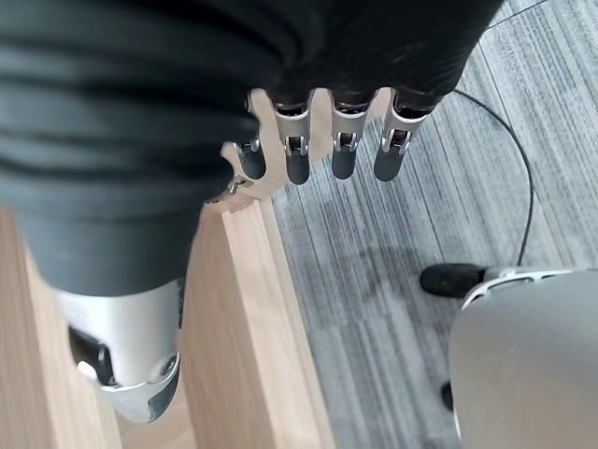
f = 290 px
1. Estimate depth: point <568, 139>. I need it in cm. Digits only.
50.8
2. Which lies at a shorter distance from the camera: point <383, 364> or point <542, 239>?
point <542, 239>
3. Depth estimate for point <452, 242>, please. I need it in cm. Digits only.
57.8
4. Point <541, 334> and point <542, 239>: distance, in cm? Digits only.
47.6
5. What's the distance from my viewpoint to point <358, 233>, in cm? Digits only.
65.4
